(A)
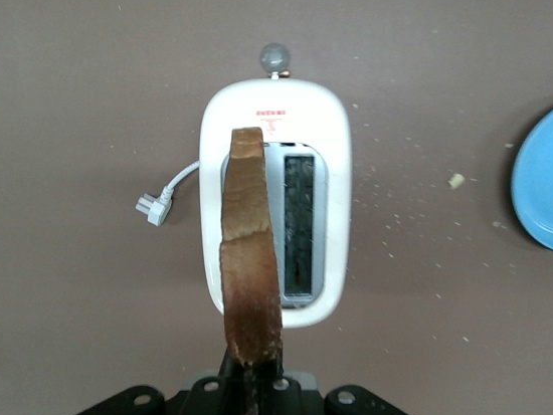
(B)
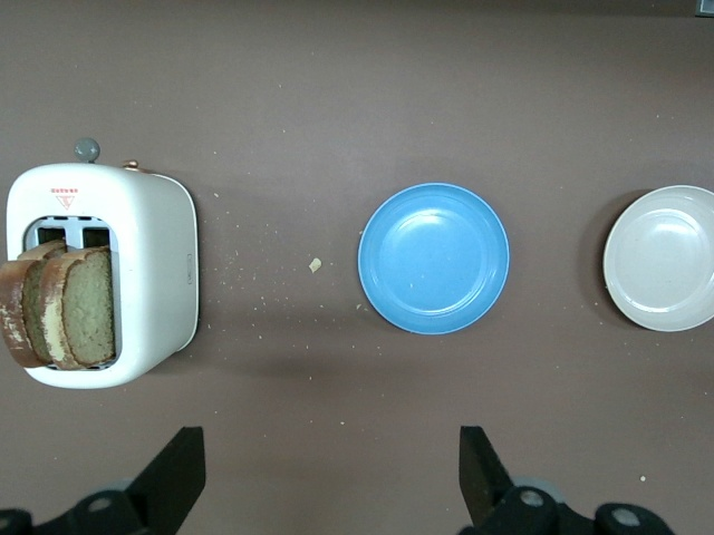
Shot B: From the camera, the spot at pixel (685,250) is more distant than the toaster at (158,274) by 14.5 cm.
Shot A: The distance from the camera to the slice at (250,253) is 13.6 cm.
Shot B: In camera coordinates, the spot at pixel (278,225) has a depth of 57.2 cm.
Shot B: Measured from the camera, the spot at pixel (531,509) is 9.9 cm away.
